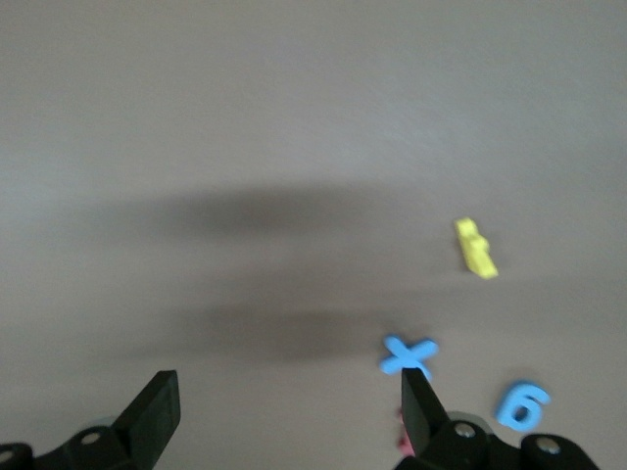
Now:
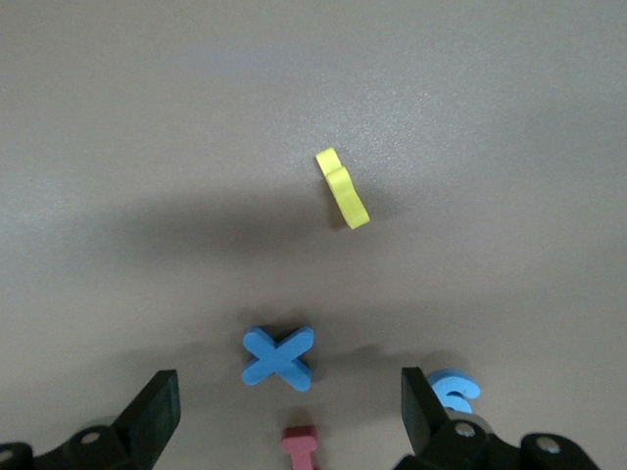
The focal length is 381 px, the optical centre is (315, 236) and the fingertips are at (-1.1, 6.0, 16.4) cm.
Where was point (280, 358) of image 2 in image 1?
[411, 358]
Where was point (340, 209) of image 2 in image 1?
[470, 261]
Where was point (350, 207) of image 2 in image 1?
[482, 263]
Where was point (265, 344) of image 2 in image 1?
[403, 347]
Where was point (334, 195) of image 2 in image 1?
[466, 250]
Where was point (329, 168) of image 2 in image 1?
[469, 235]
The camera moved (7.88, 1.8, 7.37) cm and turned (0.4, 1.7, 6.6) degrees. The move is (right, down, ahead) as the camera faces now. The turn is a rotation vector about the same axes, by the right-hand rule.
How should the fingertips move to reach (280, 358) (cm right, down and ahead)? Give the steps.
Match in image 1: (411, 358)
Lens distortion: small
Corrected for the turn = (411, 358) rotated by (-0.4, -1.7, -6.6) degrees = (413, 349)
Disparity in x = 413 - 280 = 133 px
Pixels from centre = 413 - 315 = 98 px
Depth = (focal length * move right - pixels from centre * move ahead) / disparity = (381 * 7.88 - 98 * 7.37) / 133 = (3002.28 - 722.26) / 133 = 2280.02 / 133 = 17.1 cm
Right of the camera = (x - centre x) * depth / focal length = (280 - 315) * 17.1 / 381 = -1.6 cm
Down from the camera = (y - centre y) * depth / focal length = (358 - 236) * 17.1 / 381 = 5.5 cm
From the fingertips = (right, down, depth) - fingertips = (-1.6, 5.5, 17.1) - (-1.1, 6.0, 16.4) = (-0.5, -0.5, 0.7) cm
Between the fingers? maybe
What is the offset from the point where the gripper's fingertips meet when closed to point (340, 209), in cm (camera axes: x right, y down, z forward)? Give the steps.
Match in image 1: (470, 261)
Lens distortion: small
Corrected for the turn = (470, 261) rotated by (-0.4, -1.7, -6.6) degrees = (459, 246)
Disparity in x = 459 - 340 = 119 px
Pixels from centre = 459 - 315 = 144 px
Depth = (focal length * move right - pixels from centre * move ahead) / disparity = (381 * 7.88 - 144 * 7.37) / 119 = (3002.28 - 1061.28) / 119 = 1941 / 119 = 16.3 cm
Right of the camera = (x - centre x) * depth / focal length = (340 - 315) * 16.3 / 381 = 1.1 cm
Down from the camera = (y - centre y) * depth / focal length = (209 - 236) * 16.3 / 381 = -1.2 cm
From the fingertips = (right, down, depth) - fingertips = (1.1, -1.2, 16.3) - (-1.1, 6.0, 16.4) = (2.2, -7.2, -0.1) cm
Between the fingers? no
